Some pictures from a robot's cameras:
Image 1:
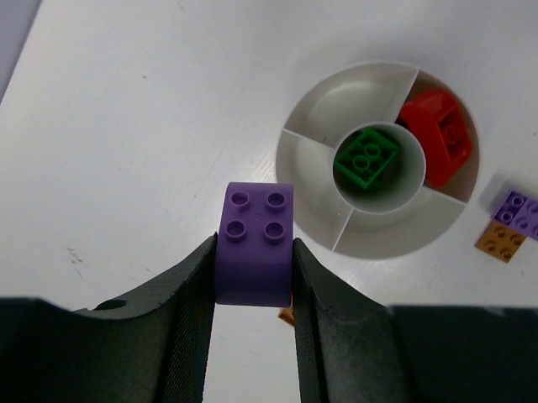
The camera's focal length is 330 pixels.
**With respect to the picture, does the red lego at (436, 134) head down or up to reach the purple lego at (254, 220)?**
down

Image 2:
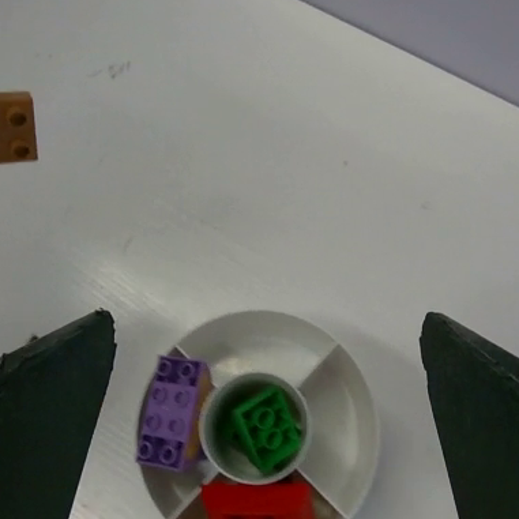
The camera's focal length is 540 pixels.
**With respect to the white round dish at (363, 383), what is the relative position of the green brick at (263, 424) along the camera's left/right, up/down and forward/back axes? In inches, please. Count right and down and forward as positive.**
(-2.5, +1.0, +0.0)

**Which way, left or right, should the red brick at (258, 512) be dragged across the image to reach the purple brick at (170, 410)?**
left

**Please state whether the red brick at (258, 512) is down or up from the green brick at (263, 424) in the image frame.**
down

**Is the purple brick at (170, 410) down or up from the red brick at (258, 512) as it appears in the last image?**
up

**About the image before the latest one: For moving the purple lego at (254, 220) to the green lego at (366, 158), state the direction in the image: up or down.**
up

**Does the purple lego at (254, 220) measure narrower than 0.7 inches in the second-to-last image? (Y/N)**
N

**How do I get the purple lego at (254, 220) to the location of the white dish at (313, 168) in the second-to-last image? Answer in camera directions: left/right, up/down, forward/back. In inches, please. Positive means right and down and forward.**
(+2.0, -1.6, +7.1)

